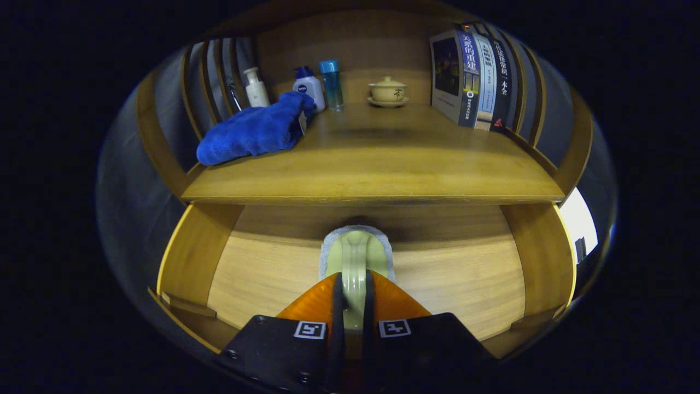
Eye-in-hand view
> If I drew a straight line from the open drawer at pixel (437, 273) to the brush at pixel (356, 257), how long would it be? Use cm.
13.5 cm
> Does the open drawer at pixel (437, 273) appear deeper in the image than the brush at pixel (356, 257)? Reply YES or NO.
YES
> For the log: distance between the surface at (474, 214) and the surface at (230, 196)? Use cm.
35.7 cm
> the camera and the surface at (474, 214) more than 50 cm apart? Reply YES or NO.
NO
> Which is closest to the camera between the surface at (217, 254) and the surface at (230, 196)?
the surface at (230, 196)
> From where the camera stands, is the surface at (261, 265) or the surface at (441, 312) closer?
the surface at (441, 312)
